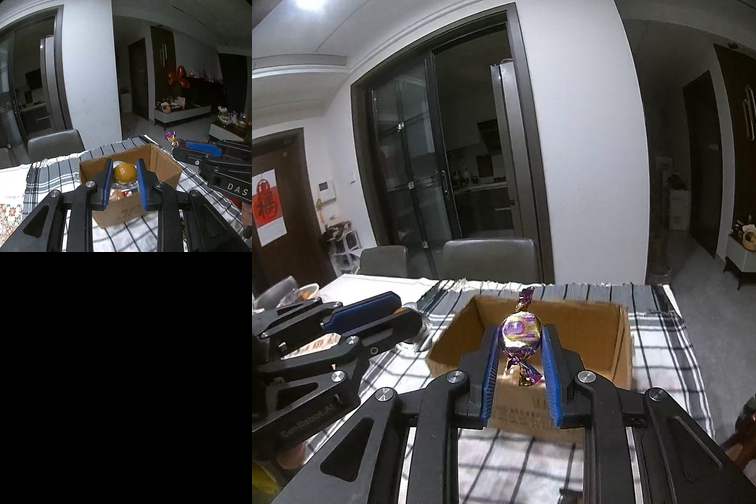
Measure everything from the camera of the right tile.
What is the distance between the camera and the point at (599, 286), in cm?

It's roughly 60.3cm from the lens.

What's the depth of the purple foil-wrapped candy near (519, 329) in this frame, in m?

I'd say 0.116m.

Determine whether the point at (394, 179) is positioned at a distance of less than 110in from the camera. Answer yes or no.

Yes.

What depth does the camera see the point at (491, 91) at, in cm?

The point at (491, 91) sits about 303.3cm away.

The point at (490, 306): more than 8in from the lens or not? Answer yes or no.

Yes.

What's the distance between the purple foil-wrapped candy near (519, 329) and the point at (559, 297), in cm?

It's about 51.3cm.

